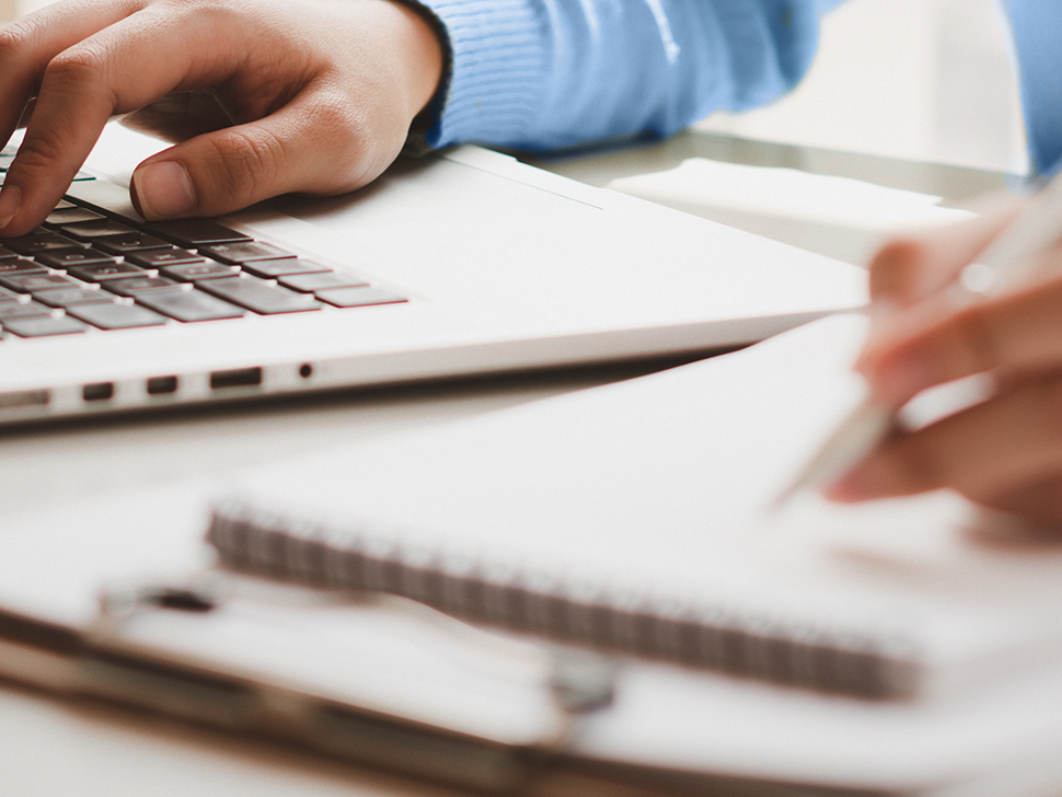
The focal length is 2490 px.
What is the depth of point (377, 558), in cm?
44.3
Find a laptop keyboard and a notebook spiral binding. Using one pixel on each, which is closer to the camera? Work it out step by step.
Laptop keyboard: at (57, 260), depth ≈ 64.5 cm
Notebook spiral binding: at (562, 609), depth ≈ 43.3 cm
Compare the depths: 43.3 < 64.5
Closer: notebook spiral binding
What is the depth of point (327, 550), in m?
0.446
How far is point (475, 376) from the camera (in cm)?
60.8
